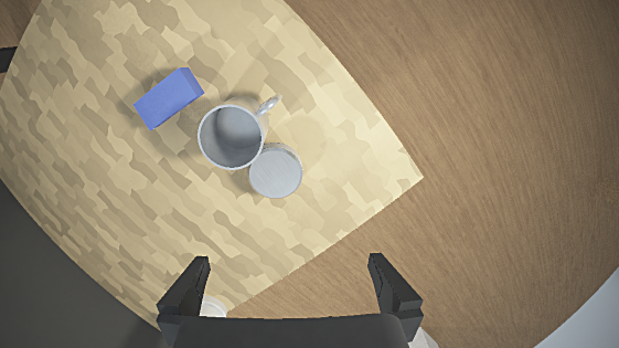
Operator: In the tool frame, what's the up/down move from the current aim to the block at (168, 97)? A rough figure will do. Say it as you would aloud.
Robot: three inches up
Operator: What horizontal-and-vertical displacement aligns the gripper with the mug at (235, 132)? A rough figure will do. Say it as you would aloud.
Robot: three inches to the left and zero inches up
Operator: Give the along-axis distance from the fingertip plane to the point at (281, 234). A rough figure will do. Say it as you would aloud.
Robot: twelve inches
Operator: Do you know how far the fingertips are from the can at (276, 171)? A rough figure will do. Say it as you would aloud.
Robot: ten inches
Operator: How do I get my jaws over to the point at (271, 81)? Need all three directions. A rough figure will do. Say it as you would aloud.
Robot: one inch to the left, four inches up and twelve inches forward
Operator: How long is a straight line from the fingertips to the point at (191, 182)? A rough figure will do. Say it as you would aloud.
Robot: fourteen inches
